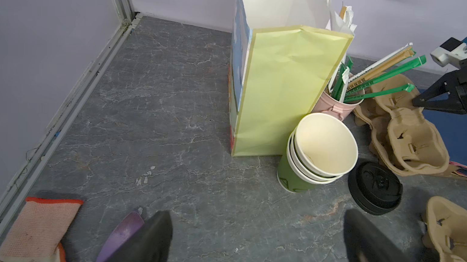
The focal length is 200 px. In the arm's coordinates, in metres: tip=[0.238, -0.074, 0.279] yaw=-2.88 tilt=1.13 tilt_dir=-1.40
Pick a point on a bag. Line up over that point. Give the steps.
Bag: at (291, 37)
Where the gripper would land: (217, 261)
Gap right in the image ≈ 0.041 m
Gap up in the image ≈ 0.159 m
Image right, in the arm's axes = (cos(yaw), sin(yaw)) = (cos(-2.88), sin(-2.88)) = (-0.966, -0.259)
Image up, in the arm's axes = (-sin(yaw), cos(yaw)) = (0.259, -0.966)
Move = gap right * image right + gap up * image up = 0.041 * (-0.966, -0.259) + 0.159 * (0.259, -0.966) = (0.002, -0.164) m
New position = tip + move = (0.238, -0.074) + (0.002, -0.164) = (0.240, -0.238) m
Length of the move = sqrt(0.002^2 + (-0.164)^2) = 0.164 m
Lined up before the move (within 0.02 m)? 0.164 >= 0.02, so no
